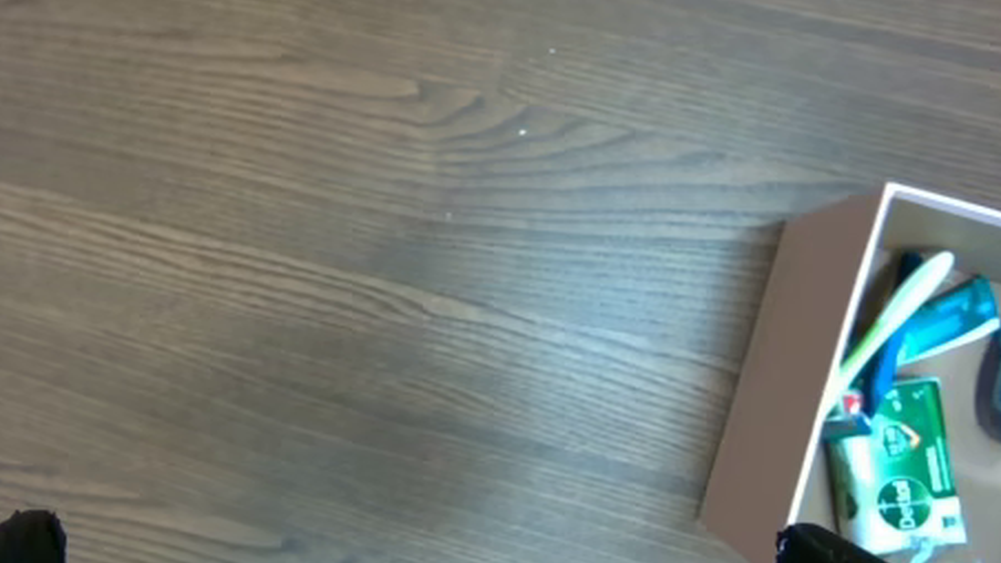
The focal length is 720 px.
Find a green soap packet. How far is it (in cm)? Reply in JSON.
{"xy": [893, 479], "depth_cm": 38.1}
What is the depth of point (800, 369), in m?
0.346
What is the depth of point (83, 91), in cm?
45.6
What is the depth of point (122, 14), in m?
0.457
